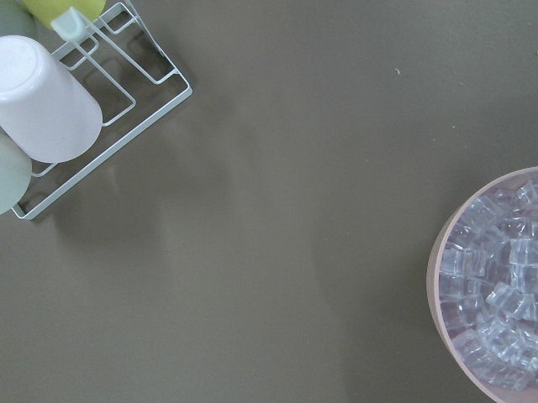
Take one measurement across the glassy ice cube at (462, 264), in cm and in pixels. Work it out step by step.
Actual size ≈ 2.1 cm
Opposite edges: (462, 274), (463, 250)
Size in the image = √((463 - 462)² + (274 - 250)²) = 24 px
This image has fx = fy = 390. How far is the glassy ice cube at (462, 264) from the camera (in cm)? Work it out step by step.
Distance from the camera = focal length × actual size / size in the image = 390 × 2.1 / 24 = 34.1 cm
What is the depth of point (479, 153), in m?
0.41
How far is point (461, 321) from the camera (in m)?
0.34
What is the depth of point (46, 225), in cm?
41.6
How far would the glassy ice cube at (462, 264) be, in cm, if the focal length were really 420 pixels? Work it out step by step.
Distance from the camera = focal length × actual size / size in the image = 420 × 2.1 / 24 = 36.8 cm
